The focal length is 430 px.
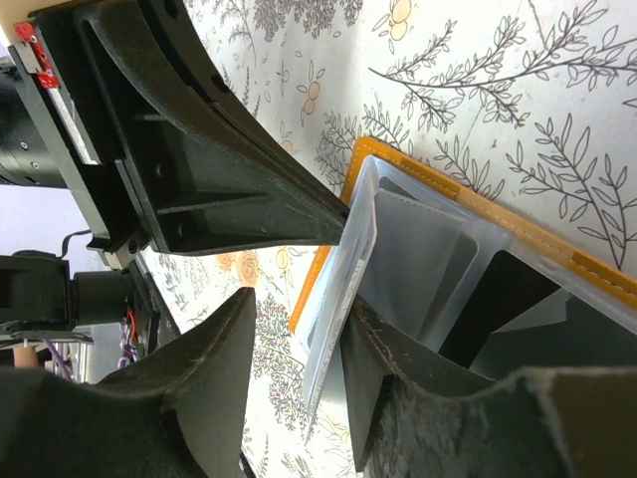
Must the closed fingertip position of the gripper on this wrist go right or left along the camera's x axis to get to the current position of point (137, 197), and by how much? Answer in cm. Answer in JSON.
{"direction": "left", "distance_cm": 6.5}

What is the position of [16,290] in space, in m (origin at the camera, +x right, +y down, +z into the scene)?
(-0.300, 0.051, 0.409)

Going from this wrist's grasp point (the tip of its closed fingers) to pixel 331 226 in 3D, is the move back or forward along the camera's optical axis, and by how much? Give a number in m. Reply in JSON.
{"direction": "forward", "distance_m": 0.027}

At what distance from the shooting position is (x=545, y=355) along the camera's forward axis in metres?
0.118

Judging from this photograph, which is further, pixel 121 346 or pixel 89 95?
pixel 121 346

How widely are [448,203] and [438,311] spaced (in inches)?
1.41

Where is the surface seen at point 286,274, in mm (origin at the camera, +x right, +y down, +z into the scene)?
(-18, 20, 240)

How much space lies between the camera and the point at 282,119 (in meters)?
0.243

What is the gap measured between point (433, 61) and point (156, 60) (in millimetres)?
100

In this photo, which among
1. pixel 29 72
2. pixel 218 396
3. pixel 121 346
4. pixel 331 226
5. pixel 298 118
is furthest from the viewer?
pixel 121 346

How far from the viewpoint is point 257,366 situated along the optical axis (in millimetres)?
265

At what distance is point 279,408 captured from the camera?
0.244m

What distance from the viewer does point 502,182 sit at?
5.40 inches

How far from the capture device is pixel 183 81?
0.164 meters

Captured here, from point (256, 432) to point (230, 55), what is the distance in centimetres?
25.3

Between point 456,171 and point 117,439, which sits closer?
point 117,439

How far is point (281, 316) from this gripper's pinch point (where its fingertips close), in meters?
0.098

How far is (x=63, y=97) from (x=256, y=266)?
5.92 inches

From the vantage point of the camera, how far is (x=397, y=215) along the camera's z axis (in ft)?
0.466

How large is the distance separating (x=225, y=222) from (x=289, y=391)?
106 millimetres

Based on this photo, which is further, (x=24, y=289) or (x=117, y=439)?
(x=24, y=289)

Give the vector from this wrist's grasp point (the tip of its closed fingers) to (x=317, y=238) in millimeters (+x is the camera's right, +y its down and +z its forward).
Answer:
(7, -20, 32)

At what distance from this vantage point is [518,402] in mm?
34

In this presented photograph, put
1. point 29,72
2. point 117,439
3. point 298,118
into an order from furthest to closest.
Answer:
1. point 298,118
2. point 29,72
3. point 117,439

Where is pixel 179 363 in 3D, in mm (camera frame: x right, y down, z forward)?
(-26, 23, 79)

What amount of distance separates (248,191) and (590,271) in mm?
120

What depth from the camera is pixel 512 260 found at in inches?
5.04
